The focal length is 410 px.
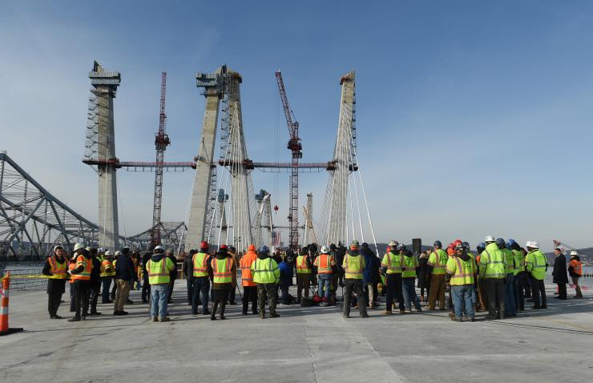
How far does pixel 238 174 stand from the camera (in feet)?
135

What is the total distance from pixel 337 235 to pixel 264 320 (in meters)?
32.5

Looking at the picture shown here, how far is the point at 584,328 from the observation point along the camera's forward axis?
8344 mm

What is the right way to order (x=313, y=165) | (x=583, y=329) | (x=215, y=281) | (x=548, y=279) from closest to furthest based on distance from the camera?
(x=583, y=329) < (x=215, y=281) < (x=548, y=279) < (x=313, y=165)

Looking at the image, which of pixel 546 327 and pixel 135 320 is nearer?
pixel 546 327

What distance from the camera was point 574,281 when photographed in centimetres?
1508

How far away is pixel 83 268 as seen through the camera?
10086 mm

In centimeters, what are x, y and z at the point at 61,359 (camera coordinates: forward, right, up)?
(612, -349, -249)

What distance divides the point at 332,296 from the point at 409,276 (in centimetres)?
266

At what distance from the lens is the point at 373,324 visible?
8.75 m

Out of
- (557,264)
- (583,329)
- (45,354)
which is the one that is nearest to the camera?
(45,354)

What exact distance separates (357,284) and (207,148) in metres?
34.8

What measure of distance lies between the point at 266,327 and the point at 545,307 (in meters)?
8.12

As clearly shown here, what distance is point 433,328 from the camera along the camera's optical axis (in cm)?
832

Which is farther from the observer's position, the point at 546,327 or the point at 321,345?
the point at 546,327

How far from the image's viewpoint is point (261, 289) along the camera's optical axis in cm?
1009

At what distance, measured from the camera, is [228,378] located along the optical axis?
195 inches

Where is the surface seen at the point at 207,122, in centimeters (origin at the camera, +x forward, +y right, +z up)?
(4356, -936, 733)

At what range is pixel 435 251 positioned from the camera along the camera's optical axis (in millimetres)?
11305

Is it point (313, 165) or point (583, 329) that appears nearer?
point (583, 329)

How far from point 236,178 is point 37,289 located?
77.1 feet

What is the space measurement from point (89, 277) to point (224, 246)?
11.3ft

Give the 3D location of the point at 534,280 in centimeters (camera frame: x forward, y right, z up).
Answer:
(1139, 659, -245)
